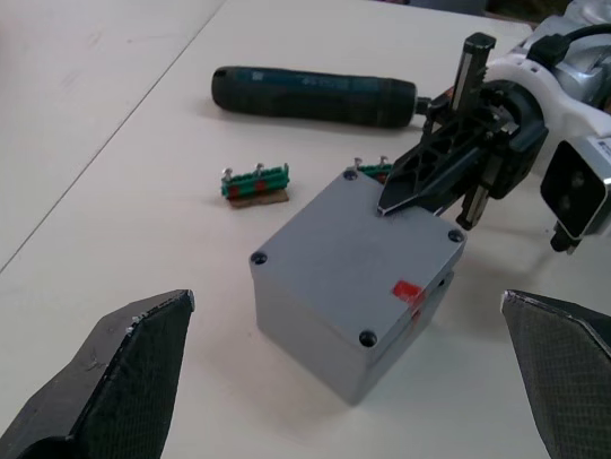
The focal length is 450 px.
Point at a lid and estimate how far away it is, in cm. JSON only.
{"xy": [356, 258], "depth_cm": 20.6}
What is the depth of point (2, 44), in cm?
45.0
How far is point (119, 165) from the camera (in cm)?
33.5
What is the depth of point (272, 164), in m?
0.35
